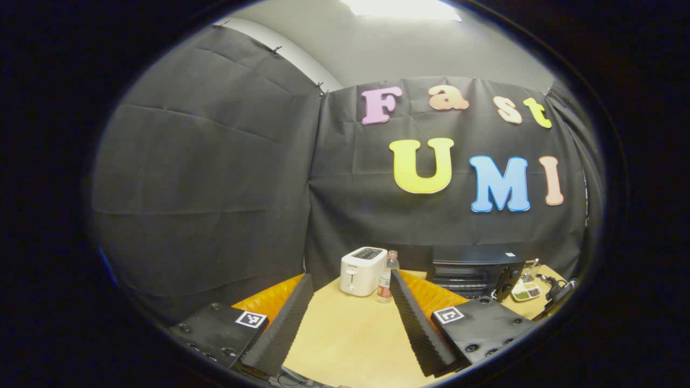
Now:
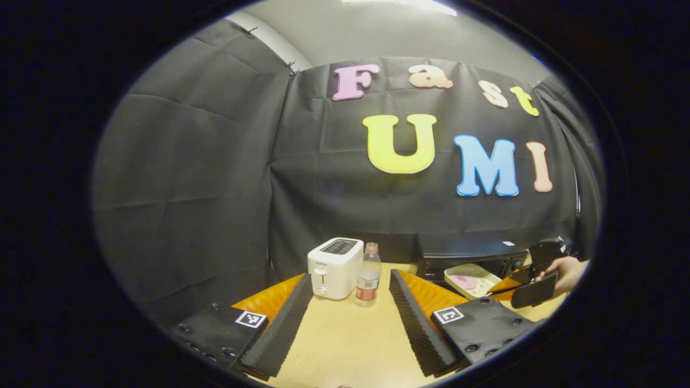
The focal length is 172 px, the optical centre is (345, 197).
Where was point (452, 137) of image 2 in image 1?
[468, 158]
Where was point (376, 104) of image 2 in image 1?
[401, 128]
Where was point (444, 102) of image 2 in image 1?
[462, 123]
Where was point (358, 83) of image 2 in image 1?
[383, 107]
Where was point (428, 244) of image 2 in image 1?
[440, 254]
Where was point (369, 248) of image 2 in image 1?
[390, 254]
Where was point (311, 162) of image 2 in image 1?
[345, 181]
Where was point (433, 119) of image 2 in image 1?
[451, 143]
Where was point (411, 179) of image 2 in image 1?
[431, 198]
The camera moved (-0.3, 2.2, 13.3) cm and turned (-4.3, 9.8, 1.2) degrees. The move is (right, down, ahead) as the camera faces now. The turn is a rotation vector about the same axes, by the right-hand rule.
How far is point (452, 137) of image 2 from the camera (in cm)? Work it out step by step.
Match in image 1: (468, 158)
Lens distortion: too large to triangulate
Depth by eye ≈ 65.6 cm
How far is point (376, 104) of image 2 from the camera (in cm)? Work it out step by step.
Match in image 1: (401, 128)
Lens distortion: too large to triangulate
Depth by eye ≈ 77.0 cm
